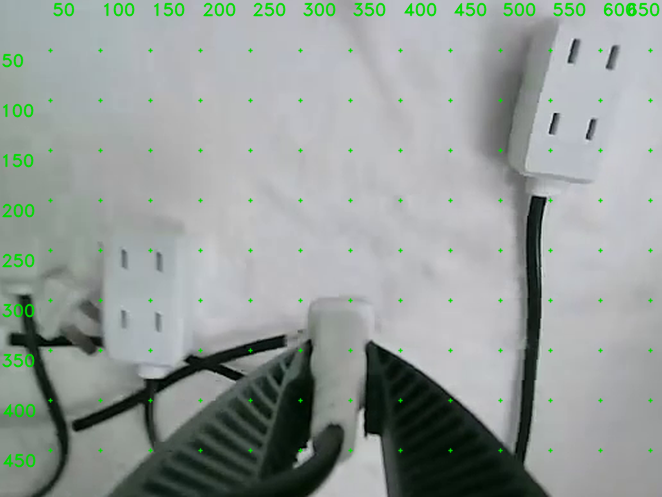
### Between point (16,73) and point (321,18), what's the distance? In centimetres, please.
approximately 11.1 centimeters

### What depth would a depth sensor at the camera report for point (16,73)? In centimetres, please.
approximately 21.4 centimeters

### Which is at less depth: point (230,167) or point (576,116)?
point (576,116)

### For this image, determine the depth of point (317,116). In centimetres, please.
approximately 21.0 centimeters

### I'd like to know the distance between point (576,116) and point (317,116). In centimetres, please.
approximately 8.8 centimeters

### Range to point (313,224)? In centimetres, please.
approximately 21.9 centimeters

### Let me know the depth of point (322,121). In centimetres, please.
approximately 21.0 centimeters

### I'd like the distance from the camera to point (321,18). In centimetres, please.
approximately 20.2 centimeters

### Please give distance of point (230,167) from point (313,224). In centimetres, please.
approximately 3.7 centimeters

